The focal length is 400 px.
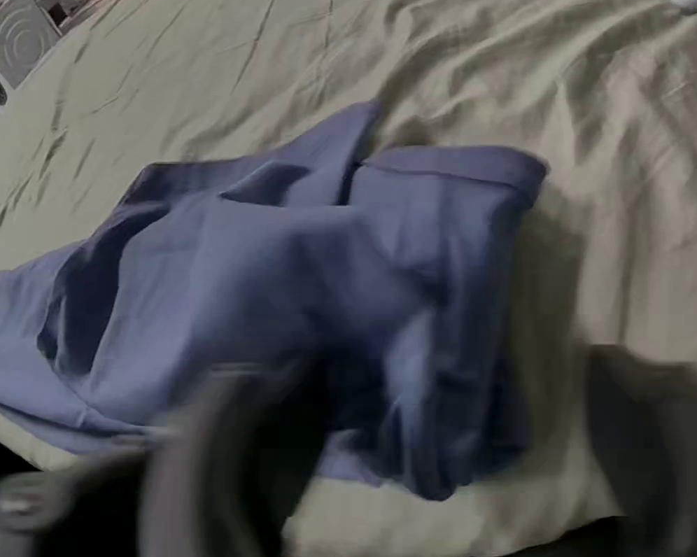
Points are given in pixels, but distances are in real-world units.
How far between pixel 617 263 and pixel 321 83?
22.8cm

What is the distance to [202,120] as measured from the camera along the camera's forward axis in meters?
0.30

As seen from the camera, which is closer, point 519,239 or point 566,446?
point 566,446

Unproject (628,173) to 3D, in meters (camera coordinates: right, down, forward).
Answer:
(0.128, -0.044, 0.146)

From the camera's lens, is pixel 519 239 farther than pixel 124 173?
No

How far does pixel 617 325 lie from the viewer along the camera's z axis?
128 mm

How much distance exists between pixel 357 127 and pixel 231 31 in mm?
280

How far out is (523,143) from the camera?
0.576ft

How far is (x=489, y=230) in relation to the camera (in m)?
0.12

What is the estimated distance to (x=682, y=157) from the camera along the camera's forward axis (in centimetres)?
13.4

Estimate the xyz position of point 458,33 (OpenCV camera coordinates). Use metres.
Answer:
(0.070, -0.170, 0.231)

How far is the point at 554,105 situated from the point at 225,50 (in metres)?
0.33

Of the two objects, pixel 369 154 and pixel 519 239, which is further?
pixel 369 154

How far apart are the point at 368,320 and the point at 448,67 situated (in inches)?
7.33

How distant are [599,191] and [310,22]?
298 millimetres

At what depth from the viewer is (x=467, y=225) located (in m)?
0.12

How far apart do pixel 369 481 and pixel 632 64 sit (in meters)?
0.26

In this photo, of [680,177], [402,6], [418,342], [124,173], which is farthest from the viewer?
[124,173]

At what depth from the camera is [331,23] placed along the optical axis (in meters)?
0.30

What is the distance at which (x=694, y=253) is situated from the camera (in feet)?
0.40

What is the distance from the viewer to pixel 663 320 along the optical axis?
0.12m

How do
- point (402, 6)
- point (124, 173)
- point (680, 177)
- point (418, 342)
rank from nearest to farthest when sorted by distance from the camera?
point (418, 342)
point (680, 177)
point (402, 6)
point (124, 173)

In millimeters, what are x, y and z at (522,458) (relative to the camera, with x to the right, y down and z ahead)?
(57, 68, 127)
